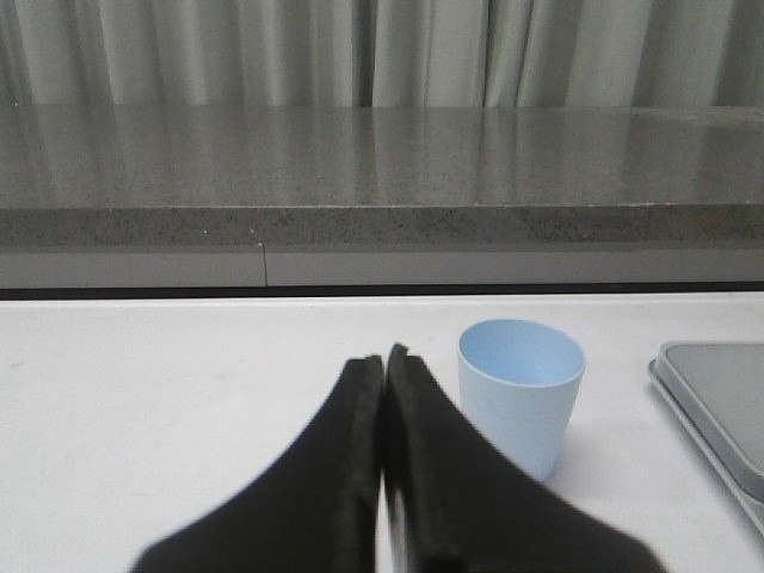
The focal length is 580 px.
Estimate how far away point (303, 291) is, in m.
0.603
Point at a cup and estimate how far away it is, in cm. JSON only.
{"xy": [521, 367], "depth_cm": 39.8}
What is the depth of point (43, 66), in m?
1.056
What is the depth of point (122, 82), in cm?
107.5
